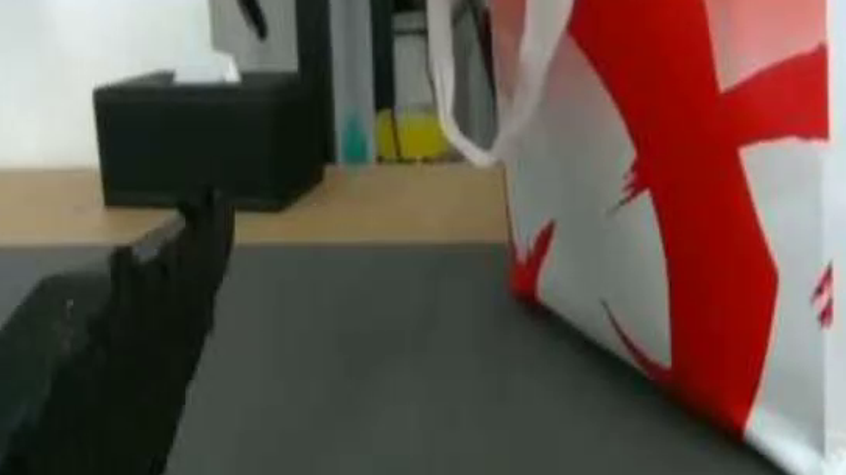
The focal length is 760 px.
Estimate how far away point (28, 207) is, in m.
0.799
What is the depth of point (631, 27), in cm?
36.7
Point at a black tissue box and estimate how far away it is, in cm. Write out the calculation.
Position in the image: (248, 142)
Edges: (98, 140), (325, 143)
Size in the image = √((325 - 98)² + (143 - 140)²) = 227 px
Real size ≈ 23.0 cm
Depth = focal length × real size / size in the image = 760 × 23.0 / 227 = 77.0 cm
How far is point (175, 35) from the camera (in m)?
0.924
